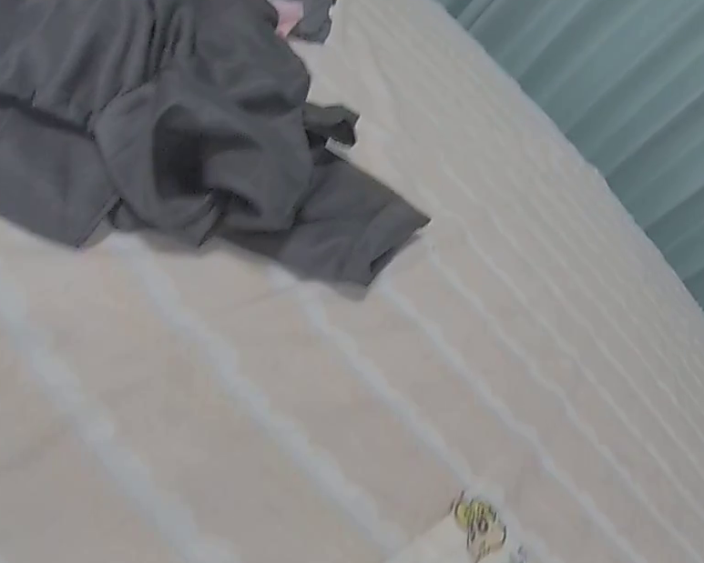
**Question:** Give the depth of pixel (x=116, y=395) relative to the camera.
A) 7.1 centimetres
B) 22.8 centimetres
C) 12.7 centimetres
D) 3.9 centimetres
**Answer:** B

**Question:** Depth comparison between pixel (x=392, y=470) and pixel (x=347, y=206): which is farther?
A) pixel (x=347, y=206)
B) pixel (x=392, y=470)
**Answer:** A

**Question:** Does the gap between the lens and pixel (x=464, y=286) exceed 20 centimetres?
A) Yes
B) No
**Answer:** A

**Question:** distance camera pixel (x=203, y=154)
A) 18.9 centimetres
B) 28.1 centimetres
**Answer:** B

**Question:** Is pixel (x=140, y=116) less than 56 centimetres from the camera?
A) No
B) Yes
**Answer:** B

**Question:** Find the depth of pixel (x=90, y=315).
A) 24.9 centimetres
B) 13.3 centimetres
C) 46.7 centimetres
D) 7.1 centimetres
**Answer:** A

